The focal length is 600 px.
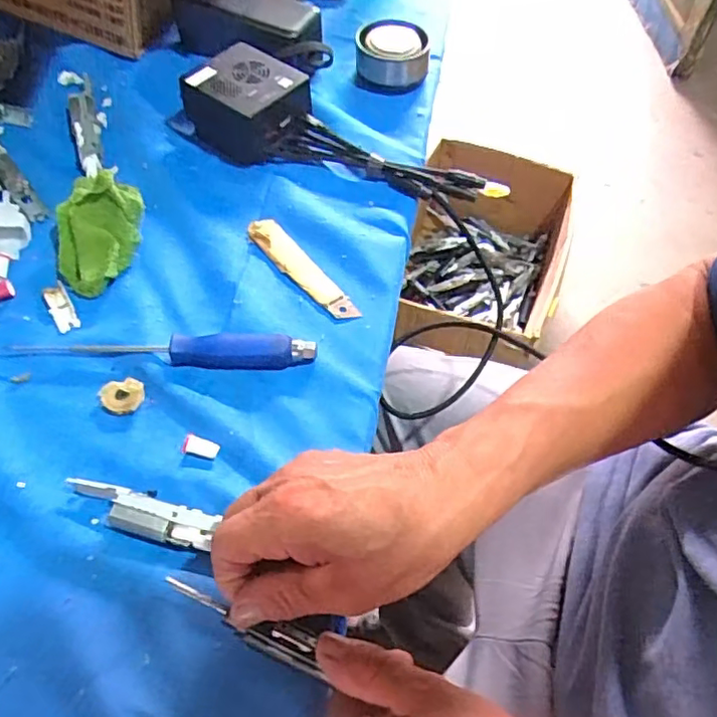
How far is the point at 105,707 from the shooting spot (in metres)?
0.283

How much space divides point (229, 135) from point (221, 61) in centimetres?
5.4

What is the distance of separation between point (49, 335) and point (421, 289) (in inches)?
32.81

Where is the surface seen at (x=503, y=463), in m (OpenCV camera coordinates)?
(0.067, 0.048, 0.271)

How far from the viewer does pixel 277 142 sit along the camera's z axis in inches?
19.18

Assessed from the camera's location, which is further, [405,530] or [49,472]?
[49,472]

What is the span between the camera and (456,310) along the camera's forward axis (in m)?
1.152

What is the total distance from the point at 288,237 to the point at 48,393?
0.191 metres

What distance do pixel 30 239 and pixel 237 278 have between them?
15.4 centimetres

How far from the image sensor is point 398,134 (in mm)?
520

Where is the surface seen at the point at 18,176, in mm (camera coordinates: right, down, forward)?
(-250, -134, 462)

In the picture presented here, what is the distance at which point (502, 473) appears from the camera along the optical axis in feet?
0.884

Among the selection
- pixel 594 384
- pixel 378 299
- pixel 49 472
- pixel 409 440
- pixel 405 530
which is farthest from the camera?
pixel 409 440

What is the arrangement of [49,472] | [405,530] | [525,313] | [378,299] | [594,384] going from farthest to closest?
[525,313], [378,299], [49,472], [594,384], [405,530]

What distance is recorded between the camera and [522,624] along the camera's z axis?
393mm

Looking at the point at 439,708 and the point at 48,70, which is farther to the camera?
the point at 48,70

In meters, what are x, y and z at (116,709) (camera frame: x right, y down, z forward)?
(-0.113, 0.165, 0.284)

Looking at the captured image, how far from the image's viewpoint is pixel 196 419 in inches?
14.50

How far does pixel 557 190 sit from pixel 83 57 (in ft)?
2.879

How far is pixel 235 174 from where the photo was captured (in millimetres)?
492

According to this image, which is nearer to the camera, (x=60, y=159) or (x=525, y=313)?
(x=60, y=159)

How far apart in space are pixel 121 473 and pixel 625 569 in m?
0.302

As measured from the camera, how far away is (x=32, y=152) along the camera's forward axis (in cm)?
48.7
